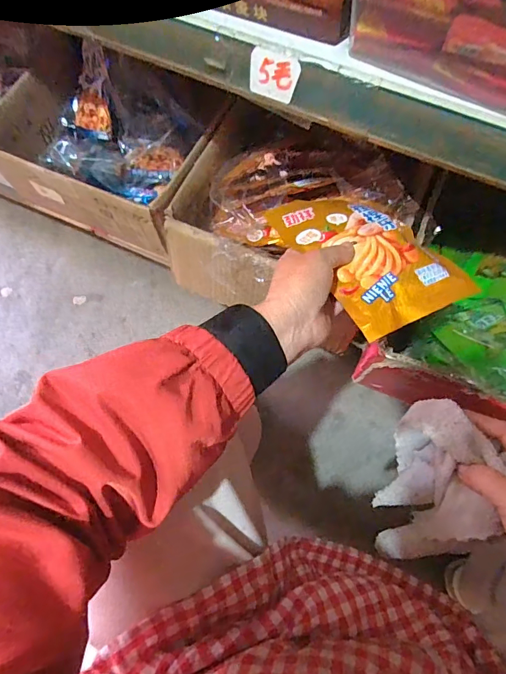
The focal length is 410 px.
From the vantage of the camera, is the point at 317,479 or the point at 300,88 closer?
the point at 300,88

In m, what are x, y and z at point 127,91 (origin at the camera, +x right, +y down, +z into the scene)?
(-0.177, -0.345, 0.580)

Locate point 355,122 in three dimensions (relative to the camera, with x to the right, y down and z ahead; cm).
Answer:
(8.7, -18.3, 35.1)

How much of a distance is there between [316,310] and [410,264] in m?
0.108

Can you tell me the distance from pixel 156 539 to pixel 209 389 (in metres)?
0.131

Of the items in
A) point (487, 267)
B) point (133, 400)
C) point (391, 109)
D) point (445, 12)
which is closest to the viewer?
point (133, 400)

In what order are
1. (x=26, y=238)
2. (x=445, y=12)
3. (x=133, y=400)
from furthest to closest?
(x=26, y=238)
(x=445, y=12)
(x=133, y=400)

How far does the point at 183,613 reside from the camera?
309mm

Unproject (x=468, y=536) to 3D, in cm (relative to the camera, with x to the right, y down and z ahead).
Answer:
(16.2, 15.0, 31.0)

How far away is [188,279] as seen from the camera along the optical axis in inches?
22.57

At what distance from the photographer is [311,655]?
0.948ft

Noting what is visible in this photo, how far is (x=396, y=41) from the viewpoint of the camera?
33.2 centimetres

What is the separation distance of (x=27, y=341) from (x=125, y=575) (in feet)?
2.034

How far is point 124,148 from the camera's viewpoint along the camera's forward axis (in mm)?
606

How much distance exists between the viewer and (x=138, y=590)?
30.2 cm

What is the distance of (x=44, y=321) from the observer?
2.637ft

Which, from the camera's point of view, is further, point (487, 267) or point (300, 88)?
point (487, 267)

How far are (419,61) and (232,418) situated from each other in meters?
0.321

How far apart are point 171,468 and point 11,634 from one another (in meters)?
0.107

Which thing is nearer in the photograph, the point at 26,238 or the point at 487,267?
the point at 487,267

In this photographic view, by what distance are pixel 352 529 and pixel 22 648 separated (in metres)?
0.629

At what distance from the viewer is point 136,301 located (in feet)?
2.662

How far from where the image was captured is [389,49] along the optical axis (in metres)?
0.339
